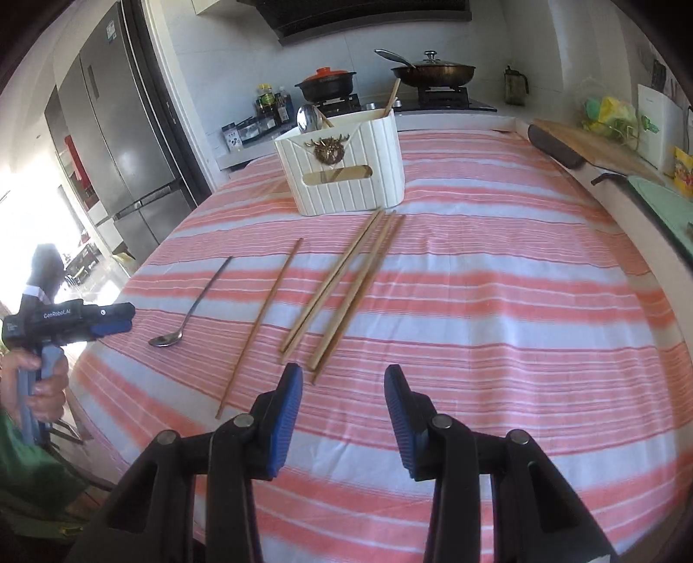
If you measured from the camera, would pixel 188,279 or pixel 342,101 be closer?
pixel 188,279

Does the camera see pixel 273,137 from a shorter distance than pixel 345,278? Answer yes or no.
no

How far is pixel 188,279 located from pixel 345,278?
roughly 249 mm

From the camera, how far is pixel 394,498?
roughly 121 mm

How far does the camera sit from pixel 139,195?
roughly 963 mm

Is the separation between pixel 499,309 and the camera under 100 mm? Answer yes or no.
no

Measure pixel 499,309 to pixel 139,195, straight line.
roughly 1465 mm

